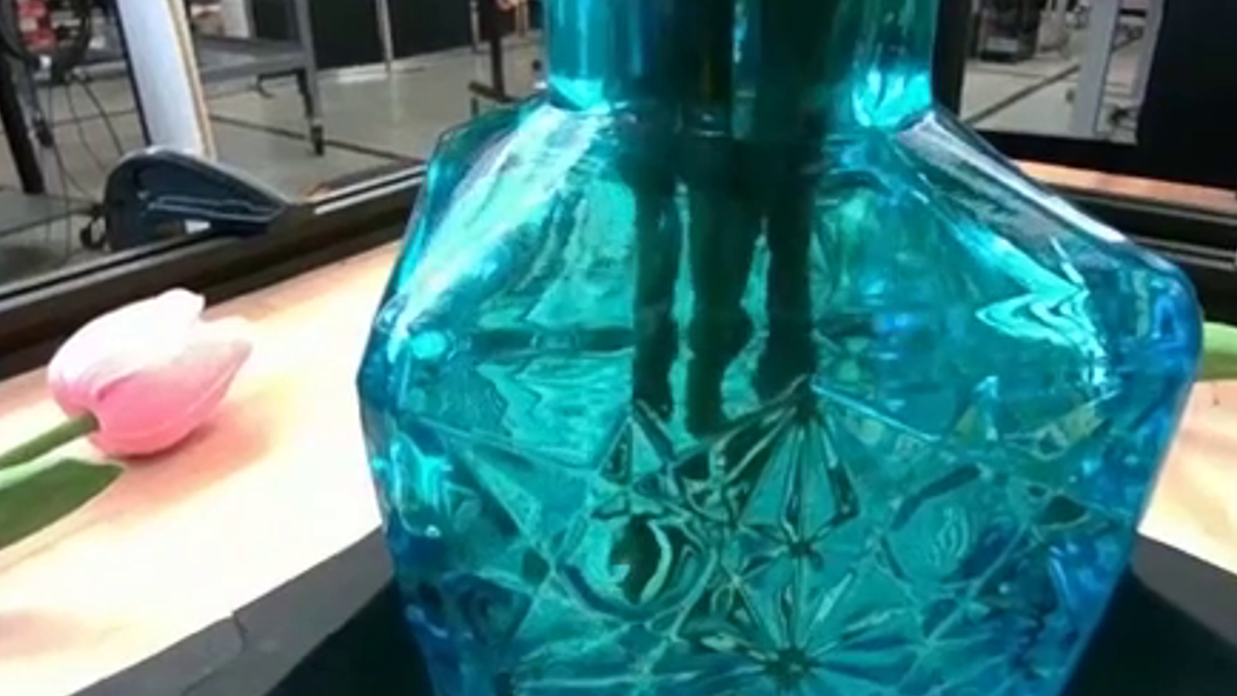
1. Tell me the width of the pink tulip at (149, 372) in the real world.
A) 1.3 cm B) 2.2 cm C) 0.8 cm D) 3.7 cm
D
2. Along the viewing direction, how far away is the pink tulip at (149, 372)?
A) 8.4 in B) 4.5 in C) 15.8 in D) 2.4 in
A
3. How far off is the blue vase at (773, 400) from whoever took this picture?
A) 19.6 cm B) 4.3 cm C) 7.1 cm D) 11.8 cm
C
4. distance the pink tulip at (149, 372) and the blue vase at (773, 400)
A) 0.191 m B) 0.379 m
A
